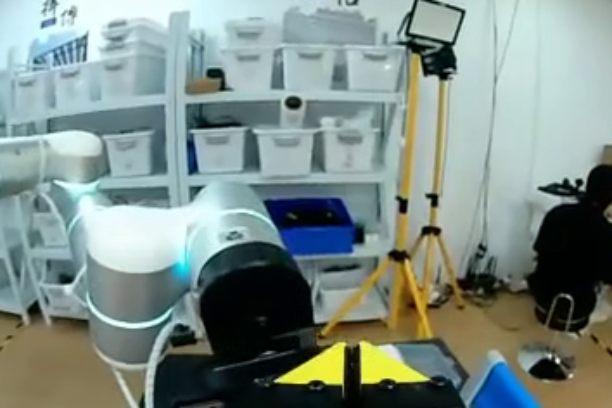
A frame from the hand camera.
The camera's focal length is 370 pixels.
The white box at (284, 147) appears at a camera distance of 1.68 m.
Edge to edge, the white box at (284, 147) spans 0.25 m.
